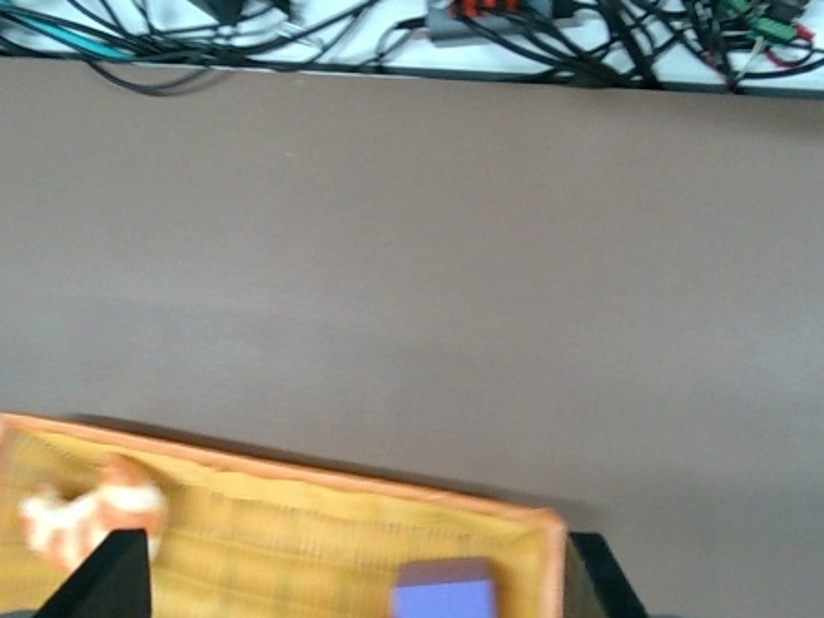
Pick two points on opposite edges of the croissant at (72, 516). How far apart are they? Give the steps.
Real span ~ 10.4 cm
Edge pixels: (22, 524), (166, 502)
Apparent span = sqrt((166 - 22)**2 + (524 - 502)**2) = 146 px
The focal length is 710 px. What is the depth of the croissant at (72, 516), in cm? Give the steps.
Depth = focal length * real span / apparent span = 710 * 10.4 / 146 = 50.6 cm
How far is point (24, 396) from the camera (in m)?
0.555
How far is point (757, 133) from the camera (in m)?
0.521
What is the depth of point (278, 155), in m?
0.557
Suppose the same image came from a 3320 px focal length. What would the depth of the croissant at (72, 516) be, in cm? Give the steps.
Depth = focal length * real span / apparent span = 3320 * 10.4 / 146 = 236.5 cm
